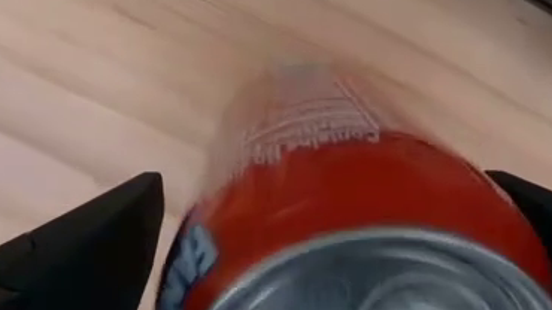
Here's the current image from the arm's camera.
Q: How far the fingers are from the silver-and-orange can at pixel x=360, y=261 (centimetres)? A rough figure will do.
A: around 5 cm
